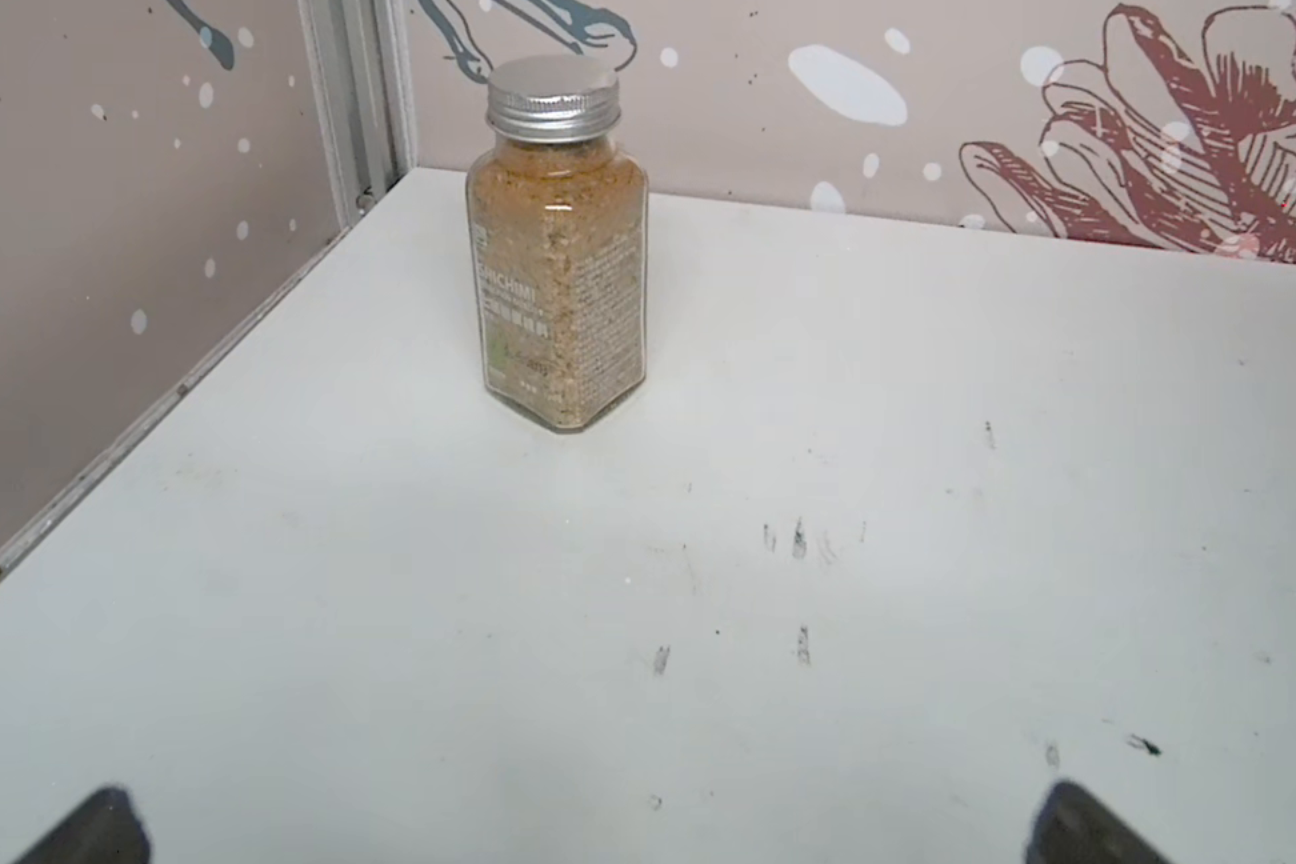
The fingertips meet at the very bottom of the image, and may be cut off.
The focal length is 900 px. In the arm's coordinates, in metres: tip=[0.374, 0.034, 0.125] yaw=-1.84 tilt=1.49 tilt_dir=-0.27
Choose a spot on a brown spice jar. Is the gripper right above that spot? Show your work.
Brown spice jar: at (551, 192)
Going straight down, the gripper lands: below the picture
Offset right in the picture ≈ -0.005 m
Offset up in the picture ≈ 0.207 m
Picture right, in the arm's axes = (cos(yaw), sin(yaw)) = (cos(-1.84), sin(-1.84)) = (-0.266, -0.964)
Picture up, in the arm's axes = (-sin(yaw), cos(yaw)) = (0.964, -0.266)
Move = offset right × picture right + offset up × picture up = -0.005 × (-0.266, -0.964) + 0.207 × (0.964, -0.266) = (0.201, -0.050) m
Goal = tip + move = (0.374, 0.034) + (0.201, -0.050) = (0.575, -0.016) m
Length of the move = √(0.201² + (-0.050)²) = 0.207 m
Lined up (within 0.02 m)? 0.207 ≥ 0.02, so no
